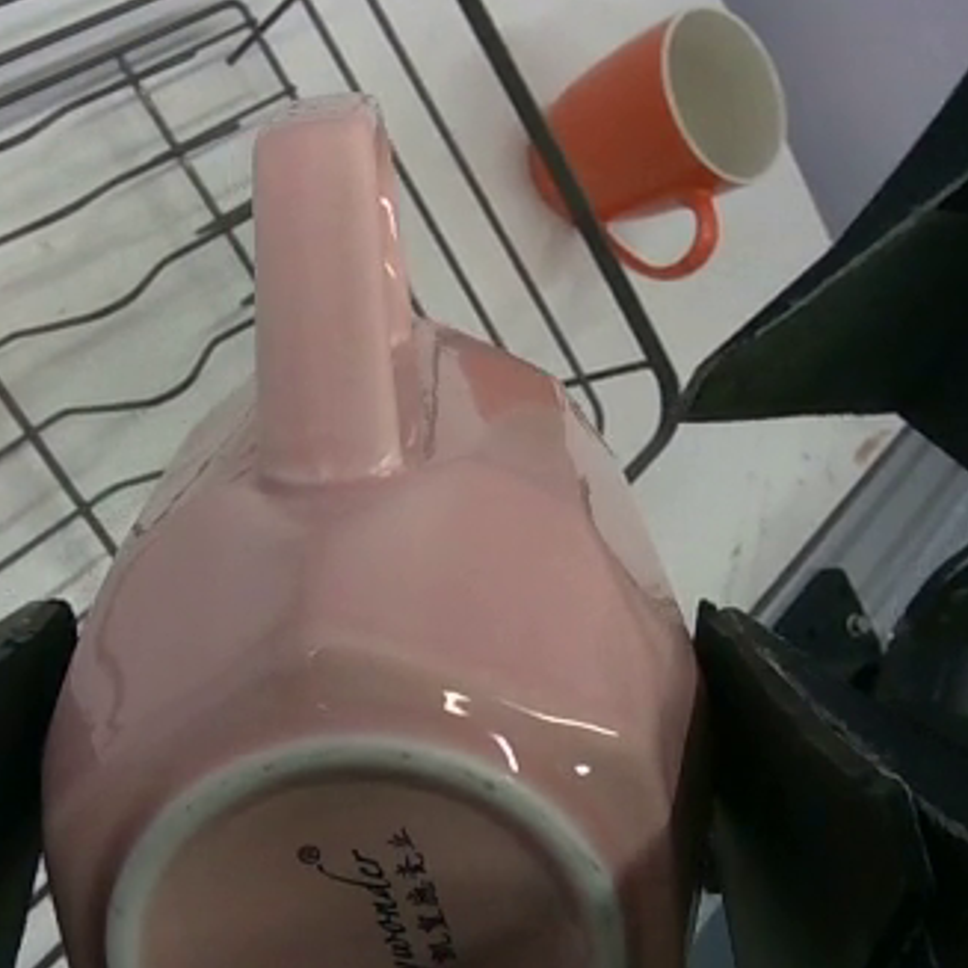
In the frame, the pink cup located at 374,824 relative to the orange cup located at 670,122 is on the left.
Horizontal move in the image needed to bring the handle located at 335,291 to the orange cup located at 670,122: right.
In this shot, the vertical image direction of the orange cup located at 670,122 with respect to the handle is up.
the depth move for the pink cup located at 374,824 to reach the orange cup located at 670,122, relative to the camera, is farther
